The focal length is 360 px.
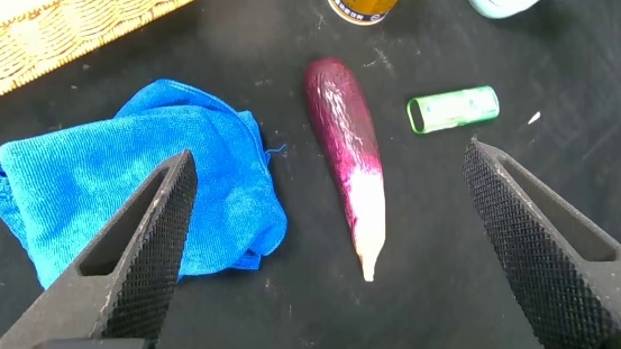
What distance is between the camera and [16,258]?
0.221 m

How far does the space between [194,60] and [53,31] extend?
9.3cm

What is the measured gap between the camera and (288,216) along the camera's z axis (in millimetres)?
276

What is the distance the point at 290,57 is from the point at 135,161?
15.7cm

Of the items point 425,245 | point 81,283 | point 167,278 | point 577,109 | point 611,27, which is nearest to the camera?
point 81,283

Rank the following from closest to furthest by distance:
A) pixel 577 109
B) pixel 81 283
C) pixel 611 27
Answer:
pixel 81 283 → pixel 577 109 → pixel 611 27

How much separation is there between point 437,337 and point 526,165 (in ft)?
0.600

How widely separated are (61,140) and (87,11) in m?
0.098

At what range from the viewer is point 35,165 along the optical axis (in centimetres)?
17.6

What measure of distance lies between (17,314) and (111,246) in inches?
8.06

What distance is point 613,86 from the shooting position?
1.324 ft

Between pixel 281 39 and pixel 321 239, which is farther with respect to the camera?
pixel 281 39

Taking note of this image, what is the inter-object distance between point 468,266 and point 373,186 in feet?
0.394

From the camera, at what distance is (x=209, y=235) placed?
21.2 cm

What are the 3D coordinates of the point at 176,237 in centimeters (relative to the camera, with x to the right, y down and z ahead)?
(-3.7, 1.7, 9.9)

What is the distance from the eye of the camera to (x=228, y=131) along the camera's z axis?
0.815 feet

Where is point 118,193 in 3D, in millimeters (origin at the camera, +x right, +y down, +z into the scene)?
(-109, 11, 202)

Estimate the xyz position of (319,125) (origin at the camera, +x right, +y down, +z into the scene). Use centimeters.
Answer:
(0.7, -3.8, 28.0)

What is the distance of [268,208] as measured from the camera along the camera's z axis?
0.230 m

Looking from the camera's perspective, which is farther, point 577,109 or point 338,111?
point 577,109

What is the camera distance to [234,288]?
25.5 centimetres

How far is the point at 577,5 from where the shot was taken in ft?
1.378

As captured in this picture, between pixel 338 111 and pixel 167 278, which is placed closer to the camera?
pixel 167 278
